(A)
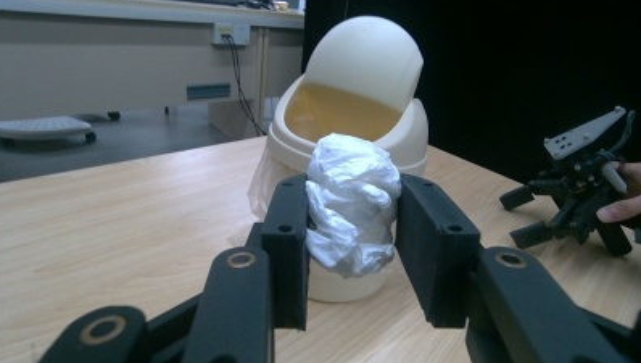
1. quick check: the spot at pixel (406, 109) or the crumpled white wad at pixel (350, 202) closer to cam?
the crumpled white wad at pixel (350, 202)
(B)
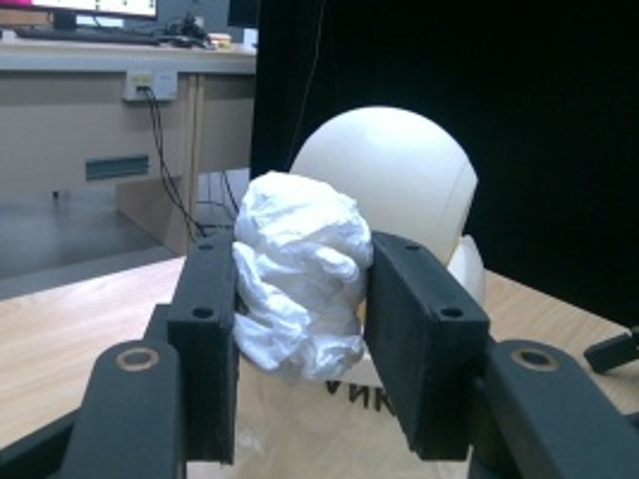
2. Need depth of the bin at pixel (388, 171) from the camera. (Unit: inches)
approximately 9.6 inches
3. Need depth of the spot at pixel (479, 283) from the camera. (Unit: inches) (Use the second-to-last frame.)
approximately 2.8 inches
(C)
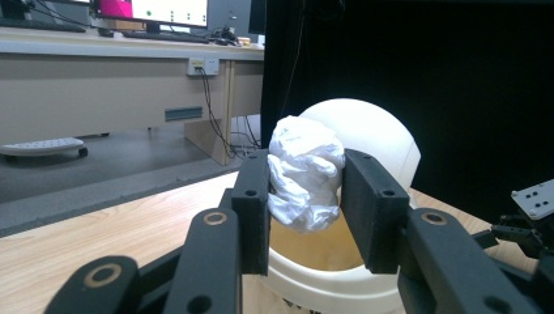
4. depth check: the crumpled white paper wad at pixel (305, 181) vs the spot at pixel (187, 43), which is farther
the spot at pixel (187, 43)
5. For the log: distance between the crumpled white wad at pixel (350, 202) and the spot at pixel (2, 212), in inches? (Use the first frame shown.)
approximately 16.9 inches
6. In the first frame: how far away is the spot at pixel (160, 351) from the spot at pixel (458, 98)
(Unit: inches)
approximately 47.0 inches
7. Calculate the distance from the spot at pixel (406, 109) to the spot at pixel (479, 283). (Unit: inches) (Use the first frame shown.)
approximately 8.0 inches
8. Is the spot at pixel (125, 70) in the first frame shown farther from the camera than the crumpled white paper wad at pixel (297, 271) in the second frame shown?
yes
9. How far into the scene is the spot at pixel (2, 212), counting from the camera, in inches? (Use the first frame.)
approximately 14.1 inches
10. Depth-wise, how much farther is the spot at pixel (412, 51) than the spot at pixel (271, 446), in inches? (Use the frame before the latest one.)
approximately 40.1 inches
